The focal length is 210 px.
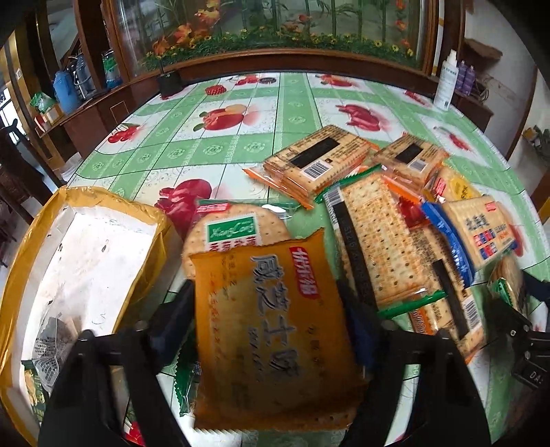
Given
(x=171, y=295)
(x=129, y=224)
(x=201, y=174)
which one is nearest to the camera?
(x=171, y=295)

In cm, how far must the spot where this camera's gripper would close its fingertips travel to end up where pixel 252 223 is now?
3.8

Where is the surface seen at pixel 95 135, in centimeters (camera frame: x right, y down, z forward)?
(-110.7, -58.9, 96.2)

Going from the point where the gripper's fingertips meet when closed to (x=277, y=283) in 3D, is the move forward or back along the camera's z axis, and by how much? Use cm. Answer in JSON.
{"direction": "back", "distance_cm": 3.5}

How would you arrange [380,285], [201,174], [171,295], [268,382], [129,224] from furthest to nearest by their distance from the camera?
[201,174], [129,224], [171,295], [380,285], [268,382]

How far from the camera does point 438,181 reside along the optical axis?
0.151 m

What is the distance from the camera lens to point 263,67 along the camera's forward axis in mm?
878

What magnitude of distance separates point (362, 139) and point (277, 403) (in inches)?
8.84

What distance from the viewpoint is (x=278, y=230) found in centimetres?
13.7

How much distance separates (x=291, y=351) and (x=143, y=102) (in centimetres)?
53.2

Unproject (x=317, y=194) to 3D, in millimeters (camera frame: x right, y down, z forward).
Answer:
(40, -23, 156)

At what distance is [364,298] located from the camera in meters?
0.102

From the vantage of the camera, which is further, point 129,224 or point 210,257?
point 129,224

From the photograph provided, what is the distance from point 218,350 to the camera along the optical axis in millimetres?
77

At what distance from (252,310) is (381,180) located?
11.7cm

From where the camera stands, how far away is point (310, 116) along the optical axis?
10.35 inches

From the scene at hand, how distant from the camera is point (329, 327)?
0.268 feet

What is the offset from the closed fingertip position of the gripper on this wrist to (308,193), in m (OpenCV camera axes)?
(0.032, -0.058, 0.021)

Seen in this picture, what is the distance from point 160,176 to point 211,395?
210mm

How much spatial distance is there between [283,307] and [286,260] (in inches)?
0.95

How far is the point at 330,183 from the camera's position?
159mm

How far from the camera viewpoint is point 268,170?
0.175 meters

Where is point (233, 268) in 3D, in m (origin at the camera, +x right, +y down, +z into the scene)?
(-0.015, 0.021, 0.101)

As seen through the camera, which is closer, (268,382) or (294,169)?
(268,382)

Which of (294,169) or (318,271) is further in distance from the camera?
(294,169)

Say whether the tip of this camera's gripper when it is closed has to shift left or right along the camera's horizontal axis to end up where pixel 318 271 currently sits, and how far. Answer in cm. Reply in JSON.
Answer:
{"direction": "right", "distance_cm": 2.7}

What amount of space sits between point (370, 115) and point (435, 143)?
114 mm
